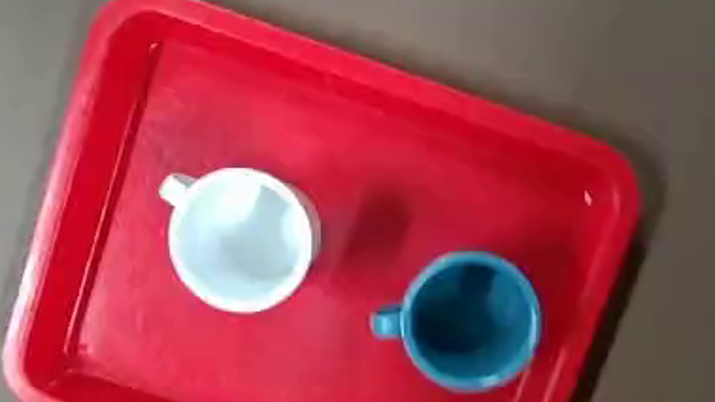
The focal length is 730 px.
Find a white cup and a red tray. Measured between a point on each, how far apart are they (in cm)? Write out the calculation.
White cup: at (244, 229), depth ~ 44.3 cm
Red tray: at (287, 399), depth ~ 47.1 cm
Gap in the image plane ~ 11.0 cm
Depth gap = 47.1 - 44.3 = 2.8 cm
Straight-line distance = sqrt(gap in the image plane**2 + depth gap**2) = sqrt(11.0**2 + 2.8**2) = 11.4 cm
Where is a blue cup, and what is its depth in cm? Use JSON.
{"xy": [466, 318], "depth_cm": 46.4}
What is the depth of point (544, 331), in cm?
46.6
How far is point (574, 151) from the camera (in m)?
0.426
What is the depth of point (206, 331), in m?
0.464
